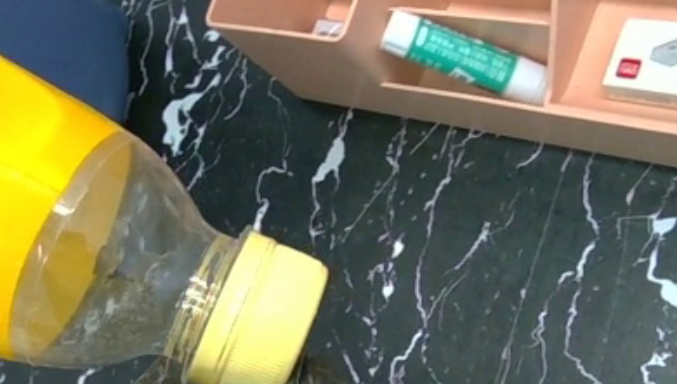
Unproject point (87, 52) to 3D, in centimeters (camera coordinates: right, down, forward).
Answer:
(-15.3, -8.4, 45.9)

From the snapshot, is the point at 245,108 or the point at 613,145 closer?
the point at 613,145

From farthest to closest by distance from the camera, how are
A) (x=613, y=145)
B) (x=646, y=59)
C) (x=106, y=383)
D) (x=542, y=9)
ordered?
1. (x=106, y=383)
2. (x=542, y=9)
3. (x=613, y=145)
4. (x=646, y=59)

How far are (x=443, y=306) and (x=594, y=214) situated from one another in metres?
0.081

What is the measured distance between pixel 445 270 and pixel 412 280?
0.018m

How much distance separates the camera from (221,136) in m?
0.474

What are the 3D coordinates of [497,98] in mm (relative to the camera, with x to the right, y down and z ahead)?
(72, -42, 359)

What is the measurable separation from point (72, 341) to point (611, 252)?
27.7cm

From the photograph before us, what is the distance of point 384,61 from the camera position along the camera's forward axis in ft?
1.199

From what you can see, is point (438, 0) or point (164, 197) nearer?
point (164, 197)

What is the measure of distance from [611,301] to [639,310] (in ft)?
0.039

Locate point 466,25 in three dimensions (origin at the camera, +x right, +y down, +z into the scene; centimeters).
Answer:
(5.5, -7.3, 35.0)

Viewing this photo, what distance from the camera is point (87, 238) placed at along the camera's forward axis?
4.70 inches

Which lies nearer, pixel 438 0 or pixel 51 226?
pixel 51 226

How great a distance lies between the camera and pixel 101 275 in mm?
121

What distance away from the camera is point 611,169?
35.6cm

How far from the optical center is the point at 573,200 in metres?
0.359

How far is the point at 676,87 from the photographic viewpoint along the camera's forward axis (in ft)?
1.020

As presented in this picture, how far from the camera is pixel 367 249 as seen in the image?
40.1 centimetres

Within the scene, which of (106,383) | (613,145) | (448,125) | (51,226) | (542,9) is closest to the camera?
(51,226)

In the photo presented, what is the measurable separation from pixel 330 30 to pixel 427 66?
0.101m

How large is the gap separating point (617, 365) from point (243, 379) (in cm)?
24.5

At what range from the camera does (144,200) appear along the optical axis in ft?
0.418
